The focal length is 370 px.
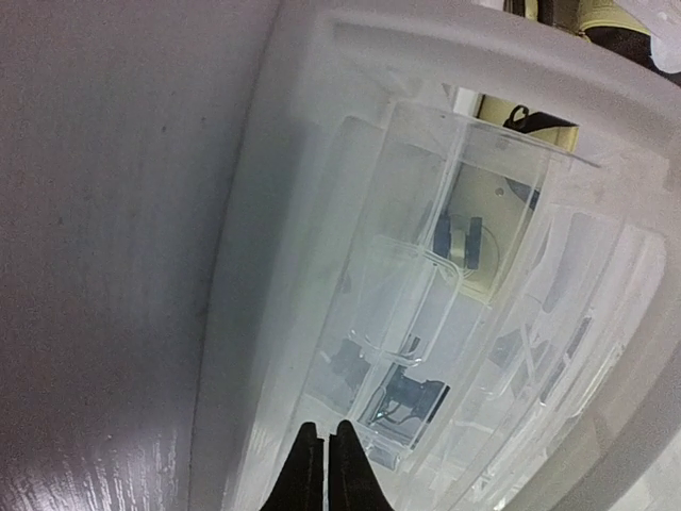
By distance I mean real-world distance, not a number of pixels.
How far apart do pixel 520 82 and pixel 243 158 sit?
54 millimetres

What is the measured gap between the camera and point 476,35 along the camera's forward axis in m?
0.05

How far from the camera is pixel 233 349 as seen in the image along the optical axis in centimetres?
7.8

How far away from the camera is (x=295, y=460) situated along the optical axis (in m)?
0.07

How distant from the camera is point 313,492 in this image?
0.06 metres

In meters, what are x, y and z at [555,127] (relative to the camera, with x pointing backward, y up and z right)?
(-0.330, 0.134, 0.245)

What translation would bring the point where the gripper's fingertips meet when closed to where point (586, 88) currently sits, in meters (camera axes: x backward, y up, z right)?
(0.045, 0.081, 0.045)

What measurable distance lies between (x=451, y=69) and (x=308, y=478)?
87mm

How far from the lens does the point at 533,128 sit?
0.34 m

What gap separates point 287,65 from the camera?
0.06 meters

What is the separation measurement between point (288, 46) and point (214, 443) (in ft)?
0.32

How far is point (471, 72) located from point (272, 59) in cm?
3.7

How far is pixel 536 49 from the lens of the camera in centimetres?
4.7

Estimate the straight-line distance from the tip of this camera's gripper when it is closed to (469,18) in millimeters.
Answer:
104

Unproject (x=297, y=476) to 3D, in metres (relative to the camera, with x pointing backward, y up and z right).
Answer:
(-0.066, -0.047, -0.007)

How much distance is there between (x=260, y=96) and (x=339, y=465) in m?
0.08

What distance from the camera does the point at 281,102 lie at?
6.4 centimetres

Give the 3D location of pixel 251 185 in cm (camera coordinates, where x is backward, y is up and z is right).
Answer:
(-6.9, 1.3, -1.6)

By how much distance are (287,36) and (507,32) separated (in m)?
0.04

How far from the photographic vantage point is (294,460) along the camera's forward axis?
0.235 ft
